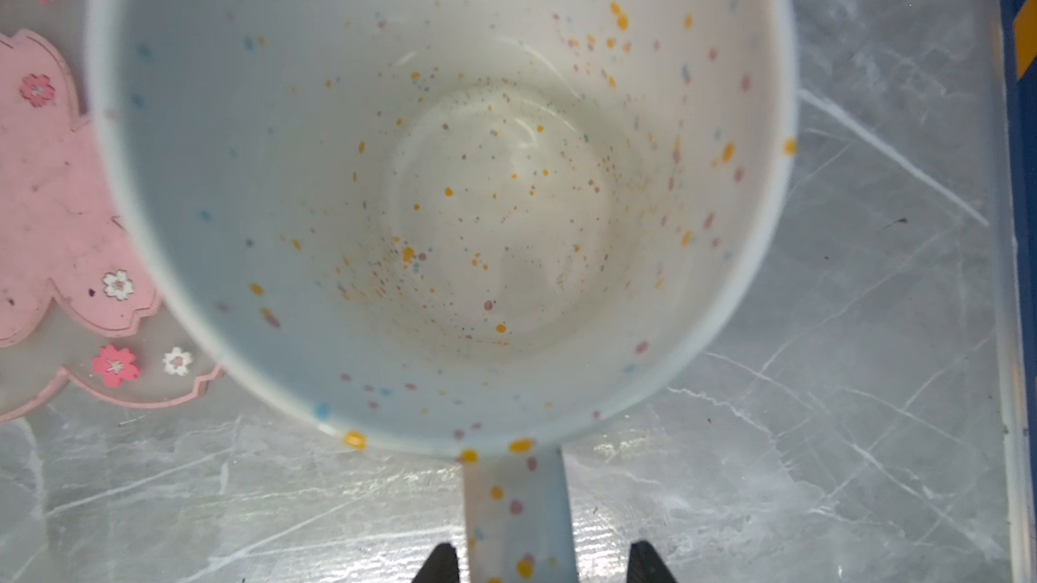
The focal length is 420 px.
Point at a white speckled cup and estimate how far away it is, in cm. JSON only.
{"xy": [447, 177], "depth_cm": 14.0}
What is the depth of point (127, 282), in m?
0.148
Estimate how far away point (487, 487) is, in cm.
6.8
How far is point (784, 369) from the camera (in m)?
0.161
